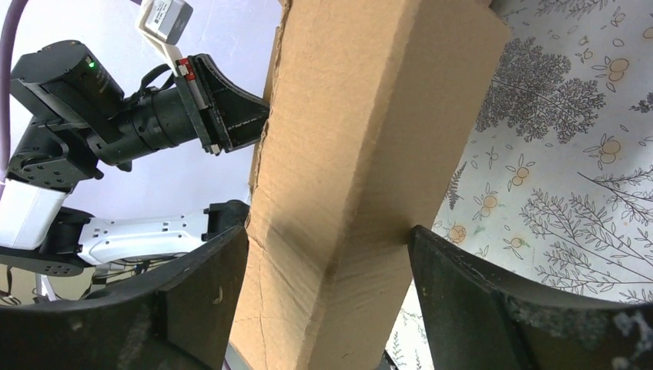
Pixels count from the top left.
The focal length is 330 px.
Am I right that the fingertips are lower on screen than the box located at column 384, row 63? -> Yes.
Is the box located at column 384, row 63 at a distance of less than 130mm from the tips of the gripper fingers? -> Yes.
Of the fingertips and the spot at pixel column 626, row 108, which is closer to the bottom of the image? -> The fingertips.
